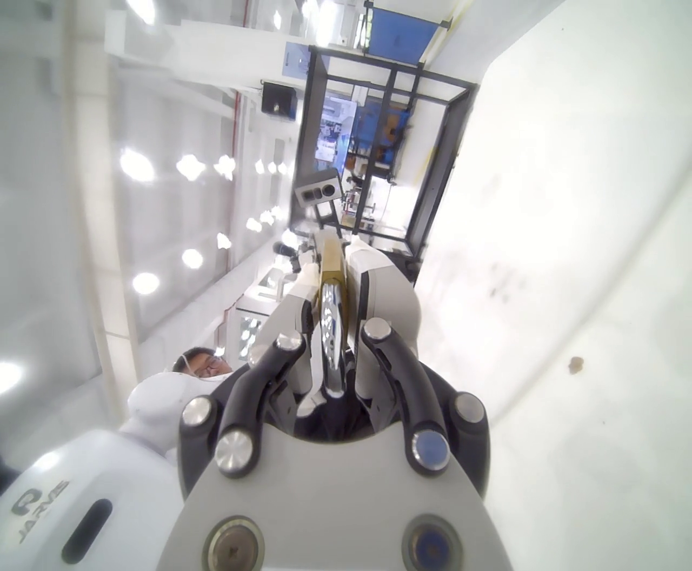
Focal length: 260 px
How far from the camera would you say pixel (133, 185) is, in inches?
~138 in

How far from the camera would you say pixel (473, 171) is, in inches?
~17 in

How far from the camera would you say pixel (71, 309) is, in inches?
~132 in

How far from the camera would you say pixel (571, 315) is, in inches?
~8 in

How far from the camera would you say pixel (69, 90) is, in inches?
~112 in

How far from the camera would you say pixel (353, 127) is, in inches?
~168 in

